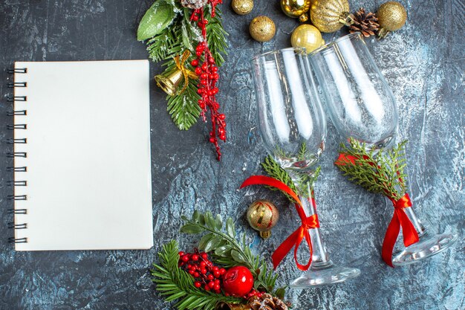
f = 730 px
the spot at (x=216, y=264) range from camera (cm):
77.7
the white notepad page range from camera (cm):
78.2
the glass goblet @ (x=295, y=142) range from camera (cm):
70.1
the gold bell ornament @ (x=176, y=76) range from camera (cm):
75.9
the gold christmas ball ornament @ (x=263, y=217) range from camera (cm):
74.7
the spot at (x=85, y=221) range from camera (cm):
77.8
